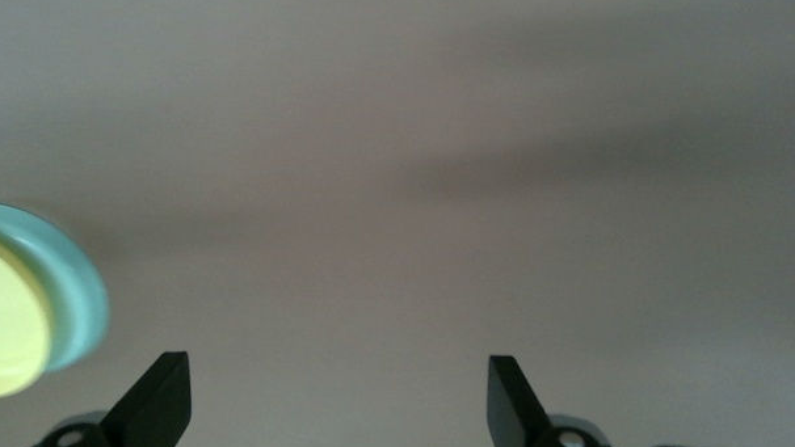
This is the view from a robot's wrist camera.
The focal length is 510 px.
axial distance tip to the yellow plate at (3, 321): 25.5 centimeters.
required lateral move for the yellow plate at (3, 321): Left.
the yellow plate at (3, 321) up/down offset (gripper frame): Down: 8.7 centimeters.
